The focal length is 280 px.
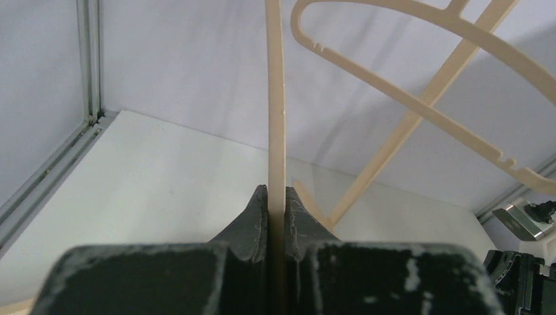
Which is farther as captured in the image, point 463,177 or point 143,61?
point 463,177

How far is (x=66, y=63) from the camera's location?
1.760ft

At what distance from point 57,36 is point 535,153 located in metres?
1.162

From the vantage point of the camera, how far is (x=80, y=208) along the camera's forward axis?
480 mm

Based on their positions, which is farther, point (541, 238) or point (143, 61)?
point (143, 61)

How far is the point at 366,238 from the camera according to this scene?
26.32 inches

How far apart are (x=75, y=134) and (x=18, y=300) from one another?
363 mm

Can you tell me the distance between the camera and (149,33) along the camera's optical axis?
57.6 centimetres

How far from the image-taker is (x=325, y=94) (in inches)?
26.28

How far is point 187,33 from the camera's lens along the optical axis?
576mm

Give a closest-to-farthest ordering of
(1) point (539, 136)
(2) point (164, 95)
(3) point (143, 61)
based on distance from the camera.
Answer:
(3) point (143, 61) → (2) point (164, 95) → (1) point (539, 136)

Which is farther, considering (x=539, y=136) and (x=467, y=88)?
(x=539, y=136)

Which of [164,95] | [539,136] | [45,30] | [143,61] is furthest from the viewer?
[539,136]

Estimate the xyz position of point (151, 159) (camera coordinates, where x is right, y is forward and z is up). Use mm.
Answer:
(-271, 610, -5)

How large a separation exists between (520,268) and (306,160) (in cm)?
56.9

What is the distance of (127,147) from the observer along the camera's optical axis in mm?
609

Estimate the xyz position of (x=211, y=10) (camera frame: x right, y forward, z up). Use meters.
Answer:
(-0.129, 0.548, 0.284)

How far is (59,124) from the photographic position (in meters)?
0.569

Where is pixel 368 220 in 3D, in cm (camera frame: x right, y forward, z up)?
(23.0, 71.9, -15.9)

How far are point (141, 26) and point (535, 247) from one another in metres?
0.695

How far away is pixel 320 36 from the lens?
22.82 inches

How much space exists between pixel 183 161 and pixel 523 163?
94.1 cm

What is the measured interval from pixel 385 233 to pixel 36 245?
27.09 inches
